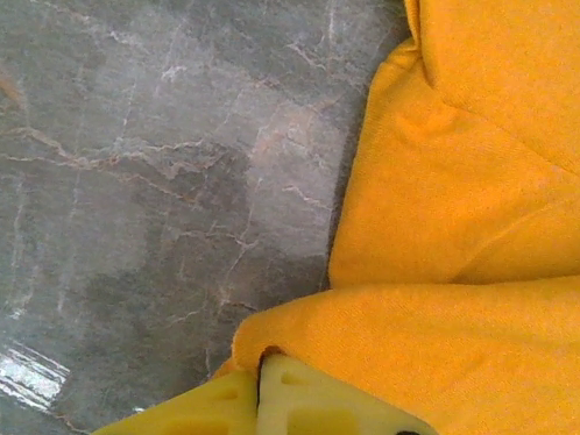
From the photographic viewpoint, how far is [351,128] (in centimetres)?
12.3

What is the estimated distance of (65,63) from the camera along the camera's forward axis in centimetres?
10.7

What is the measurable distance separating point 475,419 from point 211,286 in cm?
7.7

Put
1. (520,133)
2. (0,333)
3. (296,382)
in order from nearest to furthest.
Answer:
1. (296,382)
2. (0,333)
3. (520,133)

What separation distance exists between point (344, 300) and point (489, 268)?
47 mm

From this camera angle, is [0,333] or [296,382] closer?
[296,382]

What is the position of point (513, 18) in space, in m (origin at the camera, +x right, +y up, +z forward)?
(0.060, 0.054, 0.126)

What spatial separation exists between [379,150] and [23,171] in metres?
0.089

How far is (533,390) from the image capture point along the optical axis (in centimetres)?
12.6

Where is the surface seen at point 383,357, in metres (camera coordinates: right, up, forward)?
(0.022, -0.033, 0.110)

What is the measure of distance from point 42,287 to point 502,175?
12.4 centimetres

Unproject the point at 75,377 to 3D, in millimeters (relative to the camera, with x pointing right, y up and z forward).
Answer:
(-55, -41, 112)

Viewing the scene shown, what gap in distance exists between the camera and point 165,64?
4.40 inches

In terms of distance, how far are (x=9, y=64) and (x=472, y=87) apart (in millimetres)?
117

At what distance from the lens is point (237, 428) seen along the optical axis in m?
0.064

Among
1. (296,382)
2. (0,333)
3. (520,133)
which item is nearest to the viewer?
(296,382)

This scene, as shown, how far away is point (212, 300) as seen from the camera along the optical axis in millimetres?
118

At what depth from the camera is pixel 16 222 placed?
4.20 inches

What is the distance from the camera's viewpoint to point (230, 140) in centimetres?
11.6

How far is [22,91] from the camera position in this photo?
105mm

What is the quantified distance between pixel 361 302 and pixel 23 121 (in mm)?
92

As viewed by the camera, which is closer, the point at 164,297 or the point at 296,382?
the point at 296,382
